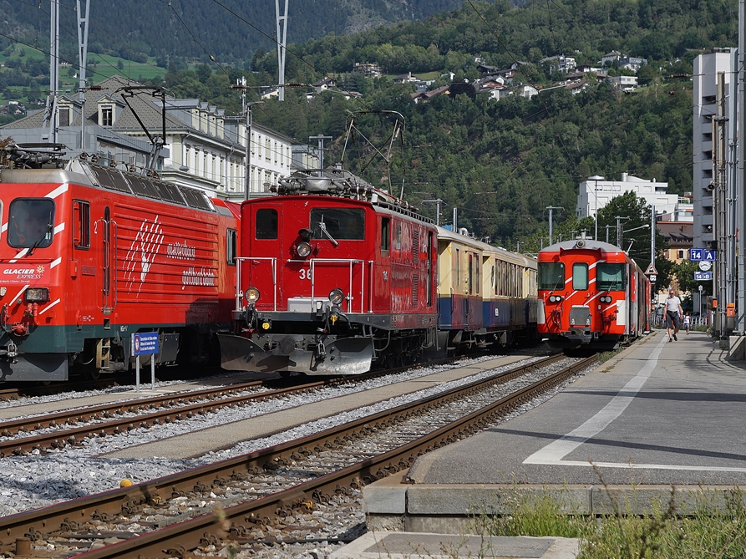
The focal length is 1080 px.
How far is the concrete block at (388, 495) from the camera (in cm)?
740.6
